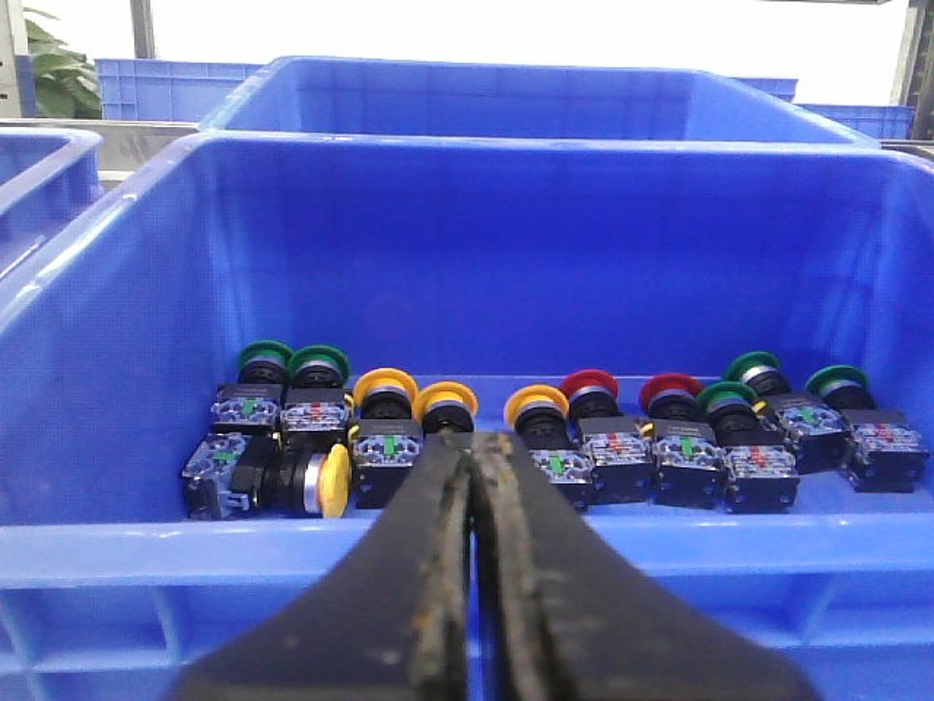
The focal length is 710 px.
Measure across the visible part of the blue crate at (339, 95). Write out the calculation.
Real size ≈ 42.7 cm
Edges: (233, 92), (793, 108)
Size in the image = √((793 − 233)² + (108 − 92)²) = 560 px
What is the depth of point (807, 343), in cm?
48.8
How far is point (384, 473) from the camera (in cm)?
36.4
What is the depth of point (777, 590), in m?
0.157
